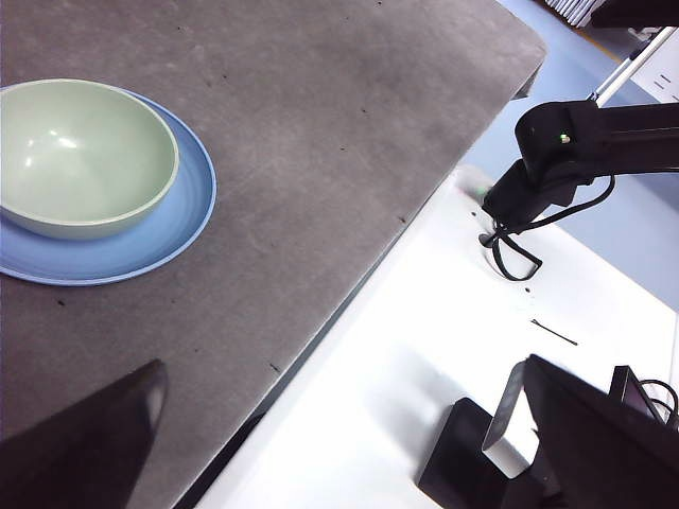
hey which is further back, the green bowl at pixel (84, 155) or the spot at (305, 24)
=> the spot at (305, 24)
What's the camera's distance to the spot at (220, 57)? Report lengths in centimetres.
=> 53.8 cm
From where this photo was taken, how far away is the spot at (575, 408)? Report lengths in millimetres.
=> 96 mm
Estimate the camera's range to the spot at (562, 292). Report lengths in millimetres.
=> 551 mm
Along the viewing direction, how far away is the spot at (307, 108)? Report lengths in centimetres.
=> 54.9 cm
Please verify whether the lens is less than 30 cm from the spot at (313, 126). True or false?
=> false
